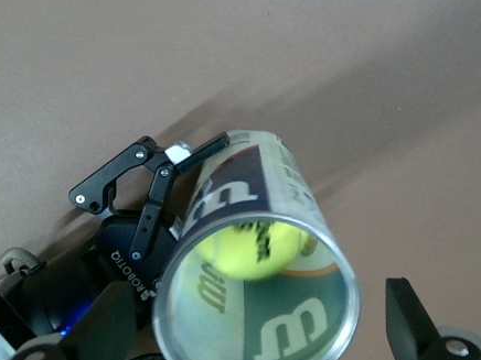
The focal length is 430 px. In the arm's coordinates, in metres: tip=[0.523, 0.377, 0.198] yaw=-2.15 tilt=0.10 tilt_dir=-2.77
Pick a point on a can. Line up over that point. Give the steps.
Can: at (270, 334)
Where the gripper would land: (258, 230)
Error right in the image ≈ 0.004 m
Error up in the image ≈ -0.037 m
Image right, in the arm's axes = (cos(yaw), sin(yaw)) = (cos(-2.15), sin(-2.15)) = (-0.547, -0.837)
Image up, in the arm's axes = (-sin(yaw), cos(yaw)) = (0.837, -0.547)
Move = error right × image right + error up × image up = 0.004 × (-0.547, -0.837) + (-0.037) × (0.837, -0.547) = (-0.033, 0.017) m
Target = tip + move = (0.523, 0.377) + (-0.033, 0.017) = (0.490, 0.394) m
Distance to move = √((-0.033)² + 0.017²) = 0.037 m
Lined up to begin with (within 0.02 m)? 0.037 ≥ 0.02, so no
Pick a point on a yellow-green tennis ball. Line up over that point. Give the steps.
Yellow-green tennis ball: at (248, 250)
Where the gripper would land: (258, 230)
Error right in the image ≈ -0.005 m
Error up in the image ≈ -0.010 m
Image right, in the arm's axes = (cos(yaw), sin(yaw)) = (cos(-2.15), sin(-2.15)) = (-0.547, -0.837)
Image up, in the arm's axes = (-sin(yaw), cos(yaw)) = (0.837, -0.547)
Move = error right × image right + error up × image up = -0.005 × (-0.547, -0.837) + (-0.010) × (0.837, -0.547) = (-0.006, 0.010) m
Target = tip + move = (0.523, 0.377) + (-0.006, 0.010) = (0.517, 0.387) m
Distance to move = √((-0.006)² + 0.010²) = 0.012 m
Lined up to begin with (within 0.02 m)? 0.012 < 0.02, so yes
